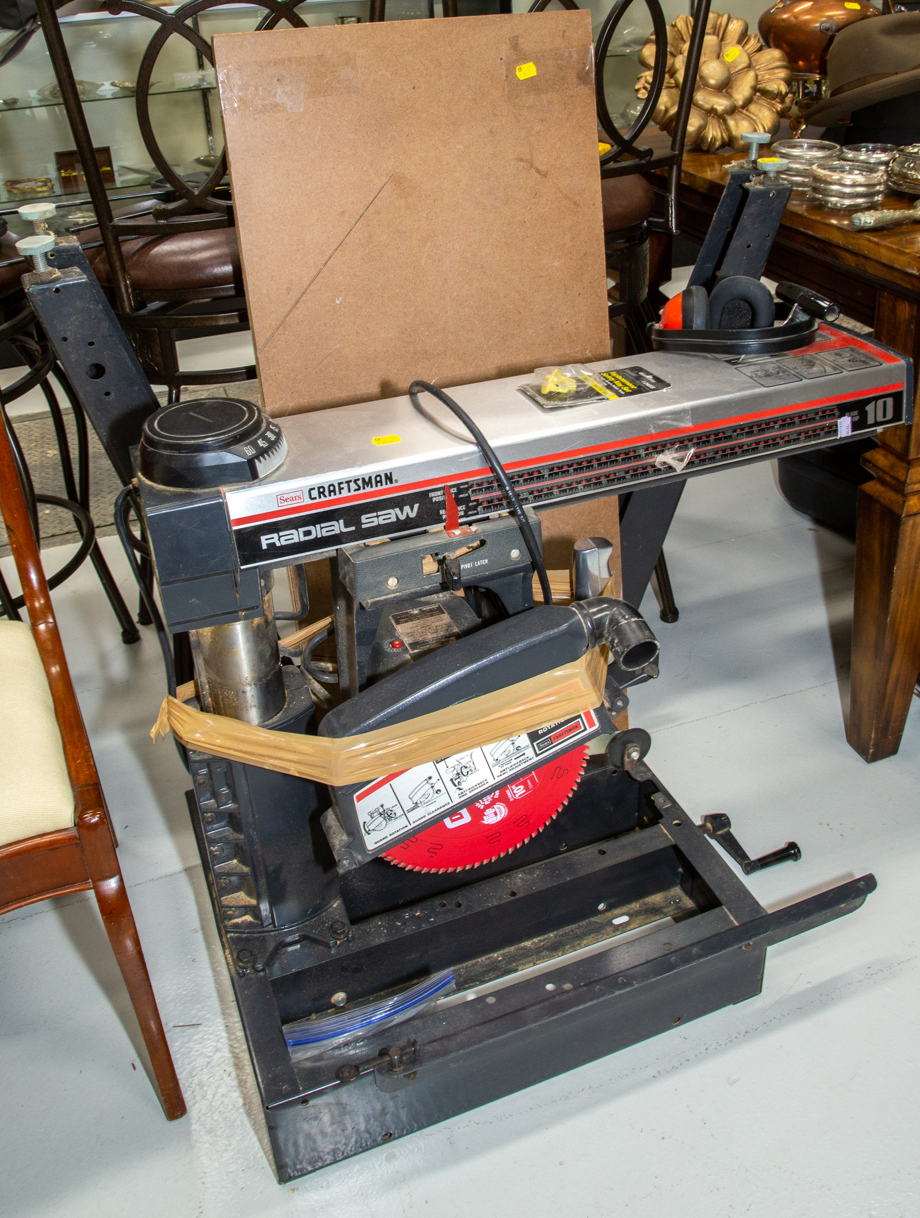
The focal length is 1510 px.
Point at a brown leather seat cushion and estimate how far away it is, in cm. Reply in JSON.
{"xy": [175, 262], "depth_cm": 201.1}
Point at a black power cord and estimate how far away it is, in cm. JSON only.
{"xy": [499, 477], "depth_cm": 152.9}
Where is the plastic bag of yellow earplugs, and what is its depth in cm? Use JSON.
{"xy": [586, 385], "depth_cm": 162.8}
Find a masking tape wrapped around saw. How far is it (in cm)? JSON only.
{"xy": [399, 736], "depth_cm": 154.8}
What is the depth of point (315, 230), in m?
1.79
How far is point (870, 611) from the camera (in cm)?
201.3
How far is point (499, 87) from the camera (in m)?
1.81
